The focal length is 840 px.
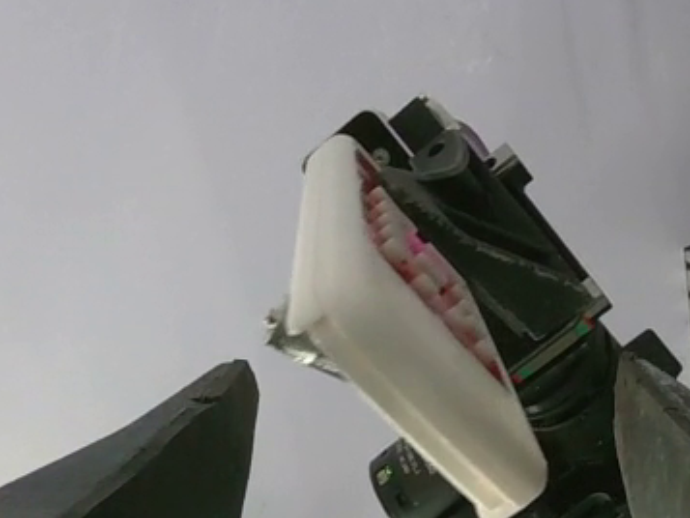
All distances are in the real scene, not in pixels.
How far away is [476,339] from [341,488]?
629 mm

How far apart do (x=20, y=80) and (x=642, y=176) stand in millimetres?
505

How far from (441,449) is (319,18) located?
1.814 ft

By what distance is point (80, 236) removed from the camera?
66.5cm

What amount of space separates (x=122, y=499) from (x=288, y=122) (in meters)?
0.588

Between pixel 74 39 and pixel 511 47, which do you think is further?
pixel 511 47

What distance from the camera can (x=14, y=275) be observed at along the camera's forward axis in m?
0.666

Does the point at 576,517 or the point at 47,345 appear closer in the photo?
the point at 576,517

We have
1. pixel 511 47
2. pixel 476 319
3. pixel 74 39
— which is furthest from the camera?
pixel 511 47

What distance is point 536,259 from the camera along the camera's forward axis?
0.262 m

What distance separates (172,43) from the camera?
63.4 centimetres

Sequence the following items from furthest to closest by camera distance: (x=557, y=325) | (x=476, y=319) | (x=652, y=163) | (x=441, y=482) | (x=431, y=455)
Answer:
(x=652, y=163), (x=441, y=482), (x=557, y=325), (x=476, y=319), (x=431, y=455)

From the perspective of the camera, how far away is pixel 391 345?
0.424ft

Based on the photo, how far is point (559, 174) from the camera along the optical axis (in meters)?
0.706

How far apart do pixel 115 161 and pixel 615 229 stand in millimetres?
424

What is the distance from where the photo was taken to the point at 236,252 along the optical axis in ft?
2.248

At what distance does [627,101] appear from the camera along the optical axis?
695mm

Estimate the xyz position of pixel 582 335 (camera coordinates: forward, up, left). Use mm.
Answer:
(256, -24, -75)

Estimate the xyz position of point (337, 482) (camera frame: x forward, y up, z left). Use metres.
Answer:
(0.755, -0.202, 0.005)

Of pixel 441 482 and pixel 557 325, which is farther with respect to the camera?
pixel 441 482

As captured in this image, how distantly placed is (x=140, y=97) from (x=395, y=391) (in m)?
0.553

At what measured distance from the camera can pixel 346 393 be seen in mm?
730

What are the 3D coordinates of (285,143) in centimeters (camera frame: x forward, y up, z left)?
(66.6, 9.0, 4.4)
